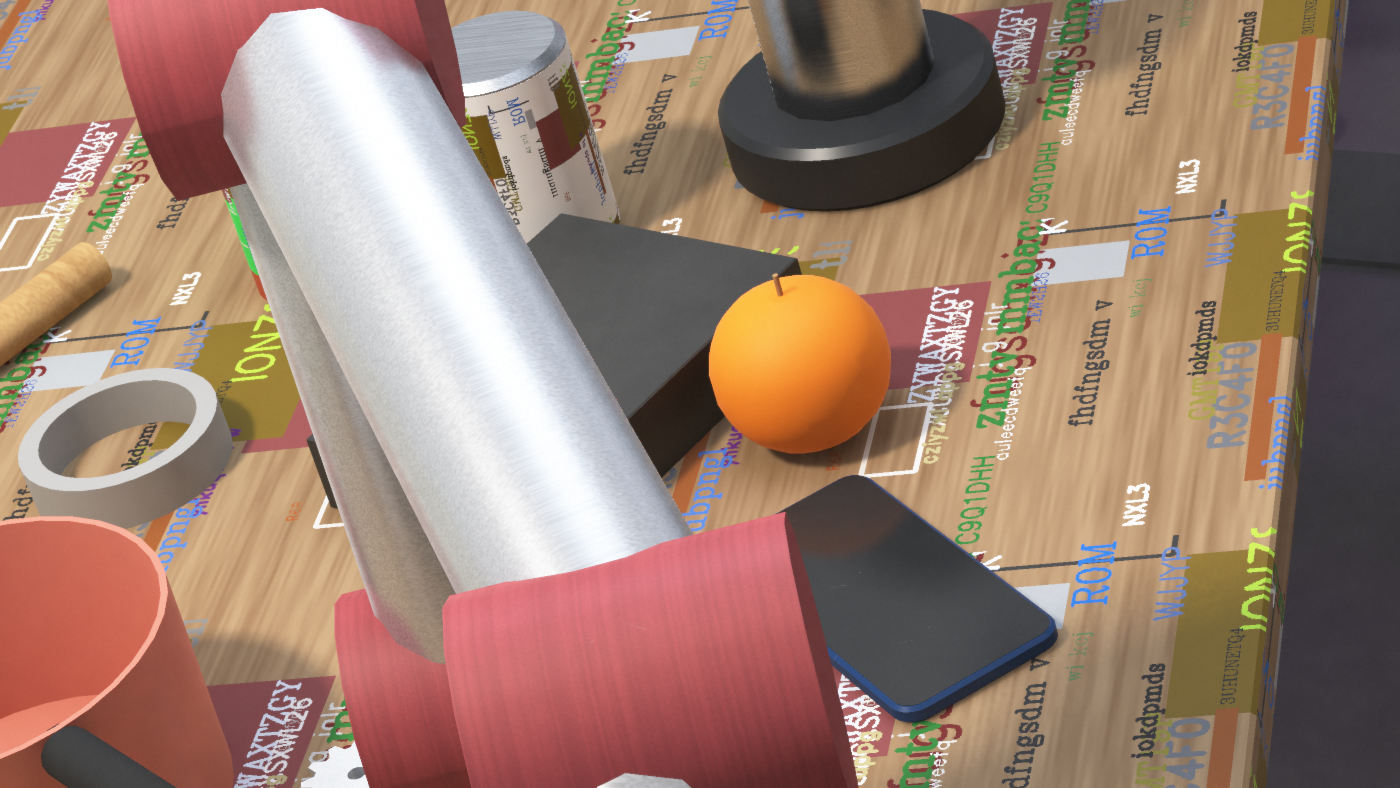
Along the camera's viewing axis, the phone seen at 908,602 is 1.63 m out.
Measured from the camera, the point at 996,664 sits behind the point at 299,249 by 0.37 m.
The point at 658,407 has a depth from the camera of 1.75 m.
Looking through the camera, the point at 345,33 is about 1.25 m away.
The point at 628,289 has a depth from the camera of 1.82 m.
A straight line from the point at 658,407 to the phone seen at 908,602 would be 0.18 m long.
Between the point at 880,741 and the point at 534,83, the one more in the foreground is the point at 880,741.
